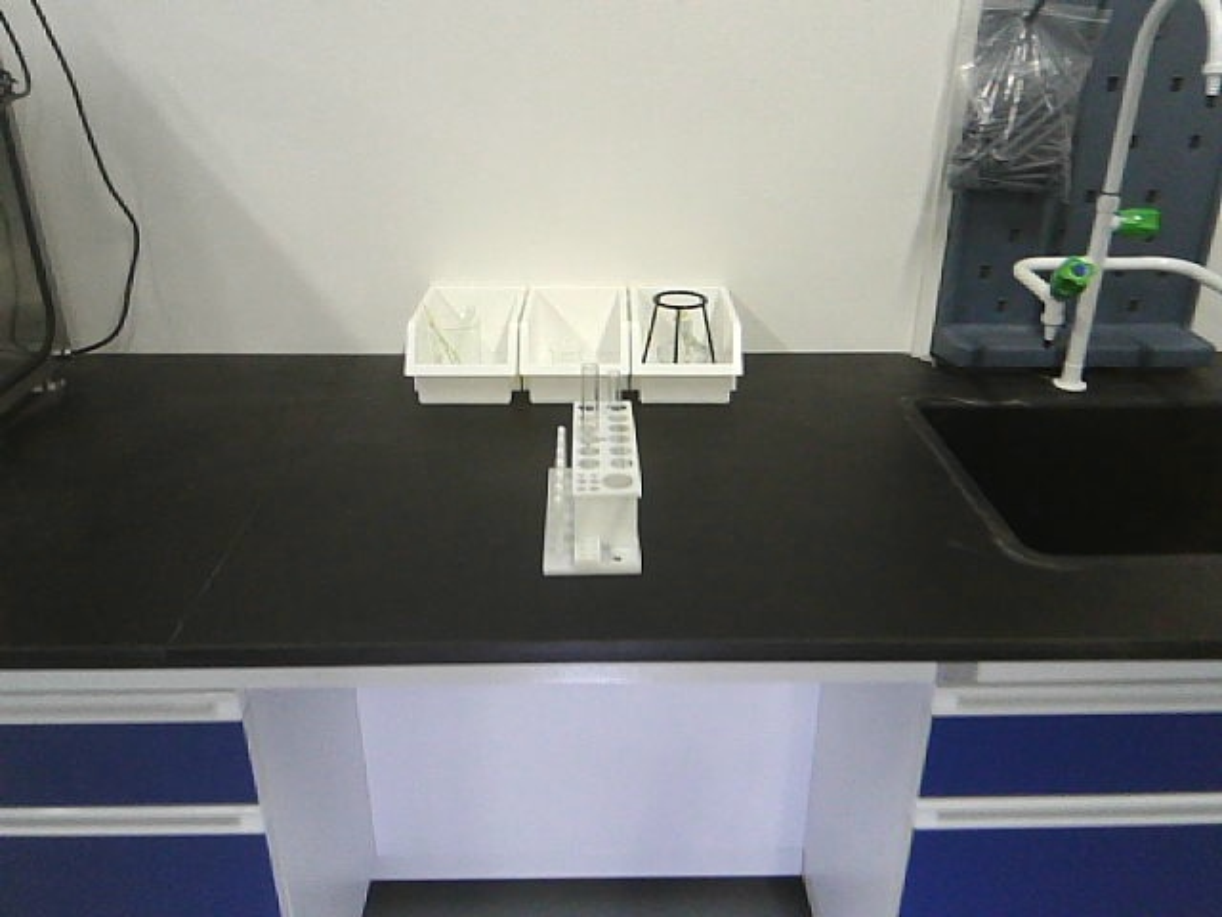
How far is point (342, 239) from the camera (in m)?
1.493
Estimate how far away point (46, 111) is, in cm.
139.3
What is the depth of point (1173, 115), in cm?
136.0
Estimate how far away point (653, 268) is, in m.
1.494
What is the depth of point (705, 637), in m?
0.909
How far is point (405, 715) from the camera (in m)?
1.411
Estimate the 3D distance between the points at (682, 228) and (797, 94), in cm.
25.6
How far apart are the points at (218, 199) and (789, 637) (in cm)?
112.7
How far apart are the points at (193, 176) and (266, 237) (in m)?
0.136
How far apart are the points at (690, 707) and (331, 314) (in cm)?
84.8
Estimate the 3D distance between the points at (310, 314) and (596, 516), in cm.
77.5
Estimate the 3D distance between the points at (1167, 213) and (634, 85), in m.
0.837
